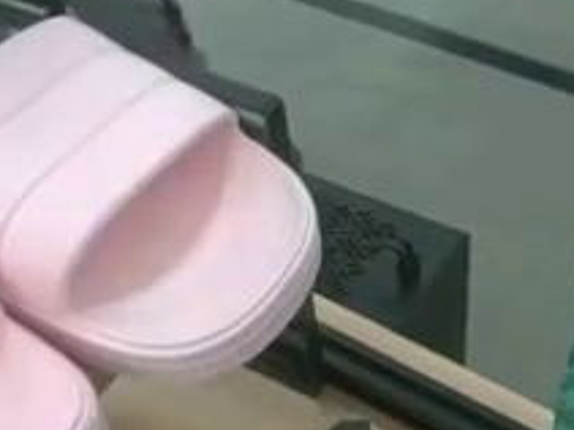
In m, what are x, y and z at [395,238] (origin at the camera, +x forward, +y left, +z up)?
(0.878, -0.111, -0.024)

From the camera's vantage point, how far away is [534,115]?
1881 millimetres

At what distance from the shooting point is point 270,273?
0.27 metres

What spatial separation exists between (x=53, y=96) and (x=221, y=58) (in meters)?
1.91

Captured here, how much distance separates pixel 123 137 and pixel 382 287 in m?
0.58

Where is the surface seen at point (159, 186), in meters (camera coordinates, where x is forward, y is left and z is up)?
(0.282, 0.038, 0.008)

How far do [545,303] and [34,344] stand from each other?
1345mm

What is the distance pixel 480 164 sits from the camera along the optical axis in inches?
70.23

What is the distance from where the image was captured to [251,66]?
212.8 centimetres

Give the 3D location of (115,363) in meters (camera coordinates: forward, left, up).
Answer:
(0.259, 0.048, -0.043)

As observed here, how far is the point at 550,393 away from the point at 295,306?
1193 mm

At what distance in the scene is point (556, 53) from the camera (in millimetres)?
2038

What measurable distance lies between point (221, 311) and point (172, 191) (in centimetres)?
4.6

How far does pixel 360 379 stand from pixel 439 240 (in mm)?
453

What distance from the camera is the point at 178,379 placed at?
255mm

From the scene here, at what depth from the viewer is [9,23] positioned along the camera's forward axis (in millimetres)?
386

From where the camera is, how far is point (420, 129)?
6.195ft

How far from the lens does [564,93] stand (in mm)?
1923
